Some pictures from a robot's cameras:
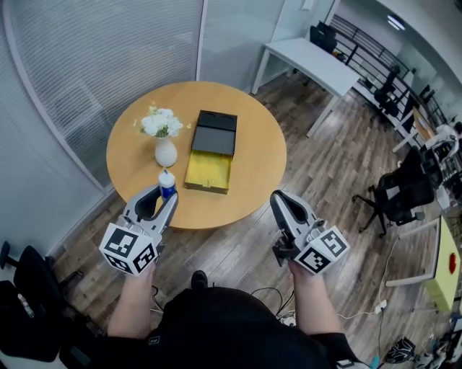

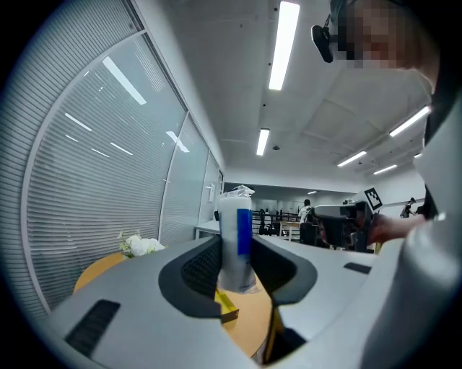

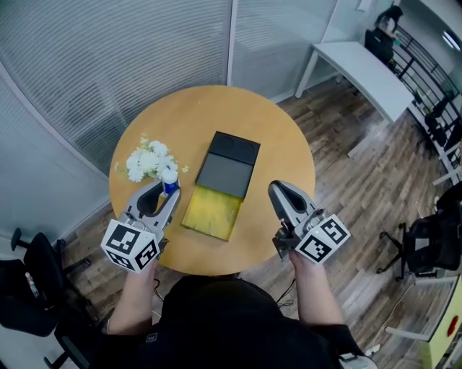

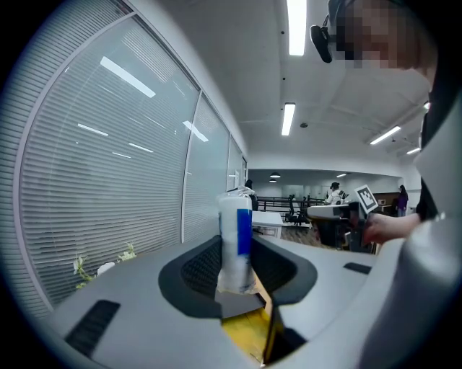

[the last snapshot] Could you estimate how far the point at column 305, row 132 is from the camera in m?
3.44 metres.
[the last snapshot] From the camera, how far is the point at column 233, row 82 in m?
Maybe 1.91 metres.
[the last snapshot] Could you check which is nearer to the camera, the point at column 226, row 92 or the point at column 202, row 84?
Going with the point at column 202, row 84.
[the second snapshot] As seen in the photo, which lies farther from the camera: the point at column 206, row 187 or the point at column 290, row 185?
It's the point at column 290, row 185.
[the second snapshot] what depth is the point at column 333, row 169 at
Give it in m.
The point at column 333, row 169 sits about 4.01 metres away.
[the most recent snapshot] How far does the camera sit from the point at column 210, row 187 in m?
It's 1.46 metres away.
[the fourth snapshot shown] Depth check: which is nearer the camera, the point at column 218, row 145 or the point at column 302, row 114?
The point at column 218, row 145, by the look of it.
